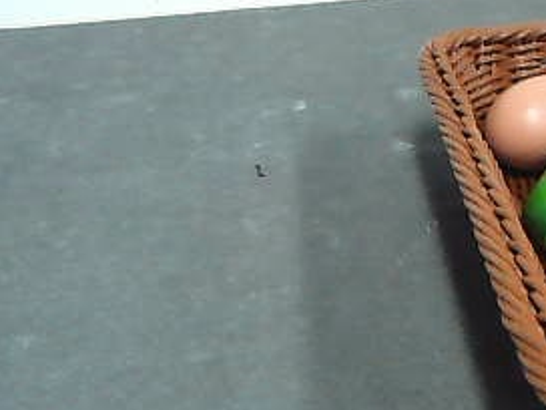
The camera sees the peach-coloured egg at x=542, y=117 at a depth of 0.406 metres.
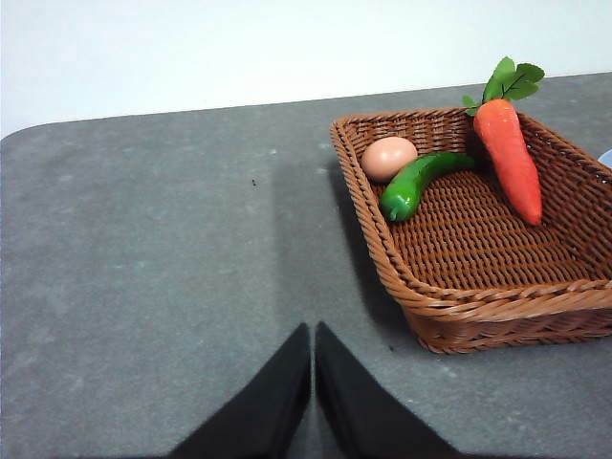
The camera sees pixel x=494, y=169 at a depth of 0.400 metres.
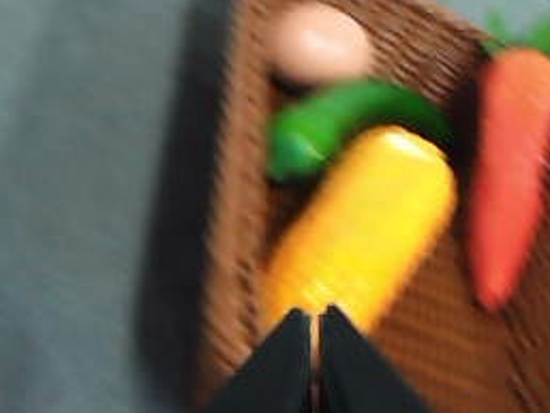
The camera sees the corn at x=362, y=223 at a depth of 0.344 metres.
